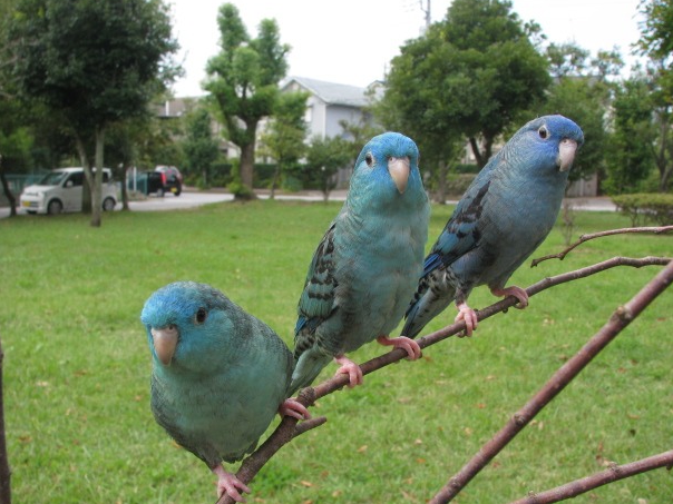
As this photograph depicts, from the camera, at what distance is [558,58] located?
73.5ft

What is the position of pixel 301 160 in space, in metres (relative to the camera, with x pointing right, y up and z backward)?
(-1.78, 4.63, -31.39)

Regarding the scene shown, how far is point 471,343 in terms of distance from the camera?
6140 millimetres

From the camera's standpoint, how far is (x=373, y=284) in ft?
5.15

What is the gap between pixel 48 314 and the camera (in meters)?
6.87

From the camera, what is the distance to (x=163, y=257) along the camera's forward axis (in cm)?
1037

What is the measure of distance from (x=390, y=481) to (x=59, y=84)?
1271cm

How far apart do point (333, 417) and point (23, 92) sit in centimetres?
1294

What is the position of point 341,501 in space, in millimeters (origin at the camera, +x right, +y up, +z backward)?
(29, -1449, -3592)

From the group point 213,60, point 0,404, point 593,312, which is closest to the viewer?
point 0,404

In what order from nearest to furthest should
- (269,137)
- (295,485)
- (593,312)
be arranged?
(295,485), (593,312), (269,137)

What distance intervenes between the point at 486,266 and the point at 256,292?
6096 mm

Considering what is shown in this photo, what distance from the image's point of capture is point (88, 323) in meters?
6.57

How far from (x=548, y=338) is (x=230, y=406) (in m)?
5.33

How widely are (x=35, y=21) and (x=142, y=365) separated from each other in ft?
35.8

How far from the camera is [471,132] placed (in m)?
13.7

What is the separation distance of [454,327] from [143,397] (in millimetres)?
3907

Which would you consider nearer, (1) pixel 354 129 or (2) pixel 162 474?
(2) pixel 162 474

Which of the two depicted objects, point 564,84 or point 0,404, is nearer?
point 0,404

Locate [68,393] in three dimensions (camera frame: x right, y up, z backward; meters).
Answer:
(-2.11, -1.11, -4.88)

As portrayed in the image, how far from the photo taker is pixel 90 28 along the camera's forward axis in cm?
1321

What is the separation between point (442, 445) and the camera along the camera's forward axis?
13.6ft

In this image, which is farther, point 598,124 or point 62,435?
point 598,124
